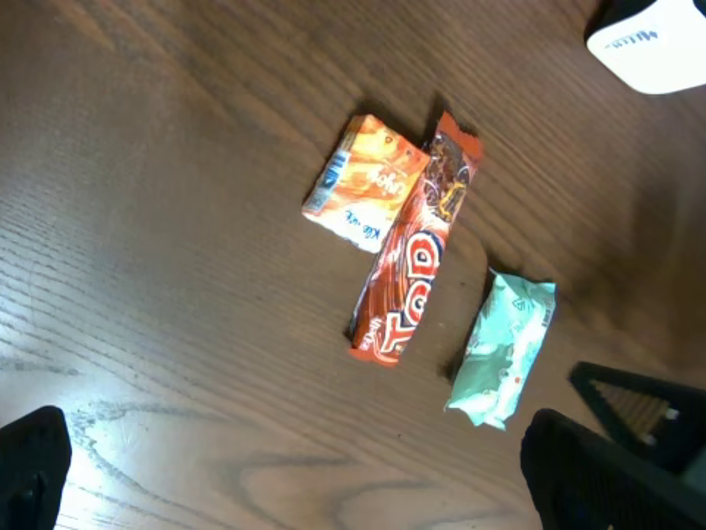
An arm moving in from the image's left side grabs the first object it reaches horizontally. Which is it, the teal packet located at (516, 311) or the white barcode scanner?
the teal packet
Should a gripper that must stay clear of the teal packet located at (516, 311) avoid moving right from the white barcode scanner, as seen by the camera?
no
